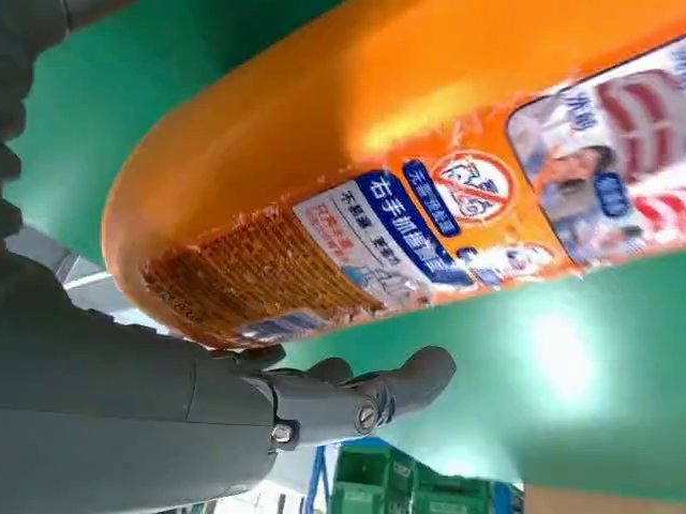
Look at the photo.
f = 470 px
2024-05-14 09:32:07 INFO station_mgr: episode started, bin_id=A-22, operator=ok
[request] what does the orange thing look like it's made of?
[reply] It looks like smooth plastic with a printed label.
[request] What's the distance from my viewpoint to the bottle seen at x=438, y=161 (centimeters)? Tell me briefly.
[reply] 8.9 centimeters.
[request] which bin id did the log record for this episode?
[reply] A-22
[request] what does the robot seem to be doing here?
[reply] reaching for or handling an orange container
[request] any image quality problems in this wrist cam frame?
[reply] some blur, plus glare on the green surface
